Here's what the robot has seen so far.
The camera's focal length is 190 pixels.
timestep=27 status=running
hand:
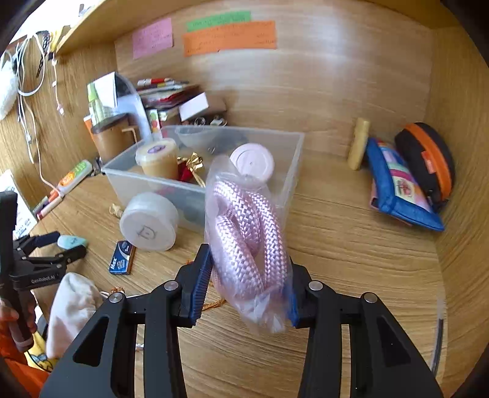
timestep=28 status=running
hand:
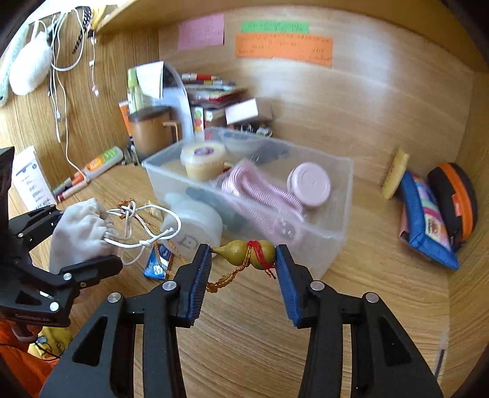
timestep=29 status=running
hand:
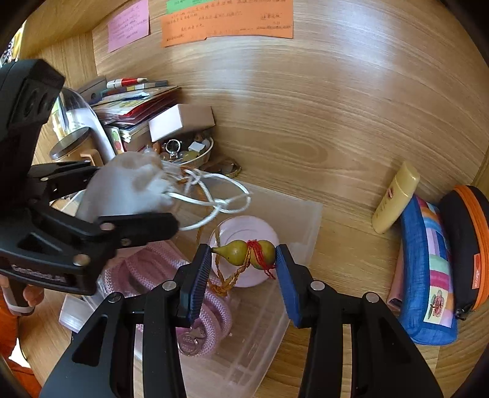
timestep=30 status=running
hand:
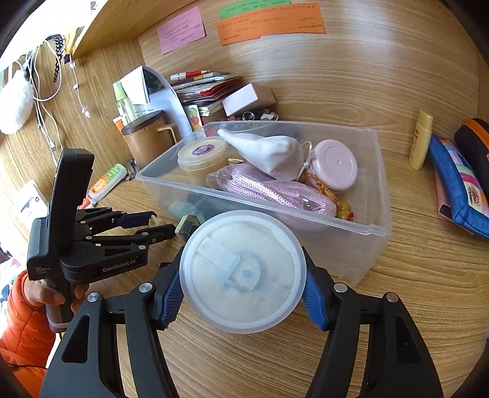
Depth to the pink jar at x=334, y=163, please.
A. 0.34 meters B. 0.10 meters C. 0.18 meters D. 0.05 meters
C
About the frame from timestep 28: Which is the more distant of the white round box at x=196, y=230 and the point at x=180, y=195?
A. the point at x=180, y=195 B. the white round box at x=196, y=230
A
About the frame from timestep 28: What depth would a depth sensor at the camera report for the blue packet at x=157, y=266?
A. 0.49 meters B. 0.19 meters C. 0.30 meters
B
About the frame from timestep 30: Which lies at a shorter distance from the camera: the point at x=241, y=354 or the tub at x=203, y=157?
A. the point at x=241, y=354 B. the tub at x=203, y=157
A
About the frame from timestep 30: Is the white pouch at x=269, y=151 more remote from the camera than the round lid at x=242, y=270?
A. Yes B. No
A
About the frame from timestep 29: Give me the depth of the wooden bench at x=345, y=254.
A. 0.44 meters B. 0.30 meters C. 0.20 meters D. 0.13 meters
C
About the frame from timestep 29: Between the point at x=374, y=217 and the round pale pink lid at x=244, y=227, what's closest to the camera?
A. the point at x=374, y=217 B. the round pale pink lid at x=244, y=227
B
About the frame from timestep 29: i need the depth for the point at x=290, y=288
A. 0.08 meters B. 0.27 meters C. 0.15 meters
A
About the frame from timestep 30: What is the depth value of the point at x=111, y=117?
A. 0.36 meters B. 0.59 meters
A
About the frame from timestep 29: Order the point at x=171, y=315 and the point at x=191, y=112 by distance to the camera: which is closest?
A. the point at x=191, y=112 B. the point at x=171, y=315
B
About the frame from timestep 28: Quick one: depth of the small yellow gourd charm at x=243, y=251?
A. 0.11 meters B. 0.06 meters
A
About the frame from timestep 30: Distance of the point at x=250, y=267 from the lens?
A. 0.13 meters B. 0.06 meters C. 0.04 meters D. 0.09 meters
D
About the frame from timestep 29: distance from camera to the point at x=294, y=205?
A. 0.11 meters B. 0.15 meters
B
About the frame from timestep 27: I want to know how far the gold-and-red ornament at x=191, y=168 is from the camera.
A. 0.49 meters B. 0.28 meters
B
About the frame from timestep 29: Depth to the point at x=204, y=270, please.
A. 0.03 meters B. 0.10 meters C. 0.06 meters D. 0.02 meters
B
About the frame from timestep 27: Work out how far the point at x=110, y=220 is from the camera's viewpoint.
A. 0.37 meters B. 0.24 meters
B
